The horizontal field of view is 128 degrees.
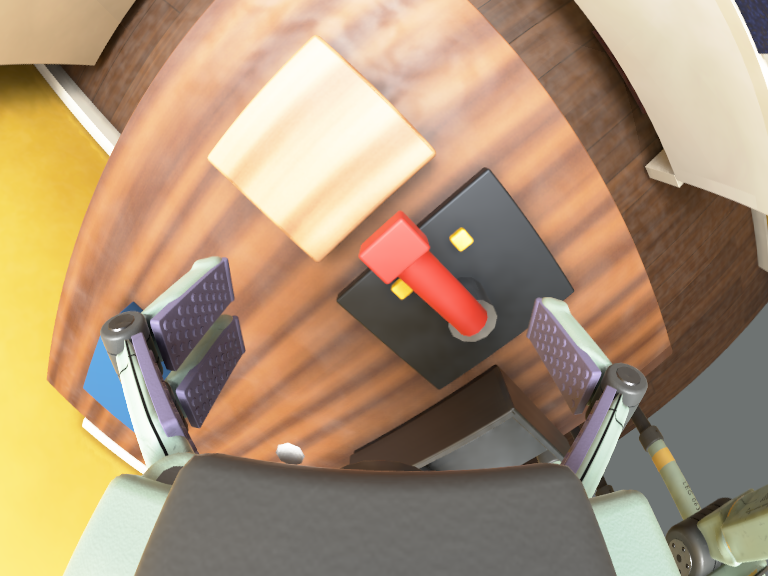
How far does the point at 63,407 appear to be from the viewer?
39.4 centimetres

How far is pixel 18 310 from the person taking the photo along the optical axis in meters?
0.394

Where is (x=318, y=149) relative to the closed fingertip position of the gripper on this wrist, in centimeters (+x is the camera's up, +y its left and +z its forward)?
(8.8, 3.7, 4.8)

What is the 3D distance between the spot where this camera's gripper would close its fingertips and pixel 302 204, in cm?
9.8

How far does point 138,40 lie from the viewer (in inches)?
29.07

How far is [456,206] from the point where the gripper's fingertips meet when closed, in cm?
11.1

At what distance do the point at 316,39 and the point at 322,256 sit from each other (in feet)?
0.428

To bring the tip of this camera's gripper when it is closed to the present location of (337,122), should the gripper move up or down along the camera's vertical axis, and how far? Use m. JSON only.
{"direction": "up", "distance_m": 0.101}

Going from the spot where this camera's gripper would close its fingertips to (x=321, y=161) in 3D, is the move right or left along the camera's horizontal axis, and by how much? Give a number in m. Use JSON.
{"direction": "left", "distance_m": 0.035}

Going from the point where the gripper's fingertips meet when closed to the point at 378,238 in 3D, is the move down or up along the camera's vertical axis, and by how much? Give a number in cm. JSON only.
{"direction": "up", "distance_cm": 3.4}

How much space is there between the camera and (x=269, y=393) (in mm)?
304

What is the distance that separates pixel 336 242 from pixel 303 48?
118 mm

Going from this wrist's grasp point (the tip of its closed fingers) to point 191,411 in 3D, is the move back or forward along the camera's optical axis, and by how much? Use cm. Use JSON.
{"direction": "back", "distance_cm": 3.7}

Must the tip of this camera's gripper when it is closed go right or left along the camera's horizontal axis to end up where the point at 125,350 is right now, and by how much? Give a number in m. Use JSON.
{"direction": "left", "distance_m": 0.066}

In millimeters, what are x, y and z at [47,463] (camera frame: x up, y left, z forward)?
(-285, 547, 309)

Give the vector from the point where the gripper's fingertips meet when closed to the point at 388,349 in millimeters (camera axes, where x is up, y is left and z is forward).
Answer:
(-40, -4, 144)

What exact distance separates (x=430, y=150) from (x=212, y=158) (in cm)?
13.0

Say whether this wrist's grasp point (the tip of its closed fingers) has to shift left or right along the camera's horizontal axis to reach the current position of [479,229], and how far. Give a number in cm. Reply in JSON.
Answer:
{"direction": "right", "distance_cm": 6.3}

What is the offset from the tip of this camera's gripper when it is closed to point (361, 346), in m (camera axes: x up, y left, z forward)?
(-0.038, 0.018, 0.143)

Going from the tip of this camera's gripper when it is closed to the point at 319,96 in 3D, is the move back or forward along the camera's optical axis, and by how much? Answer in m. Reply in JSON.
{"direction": "forward", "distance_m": 0.034}
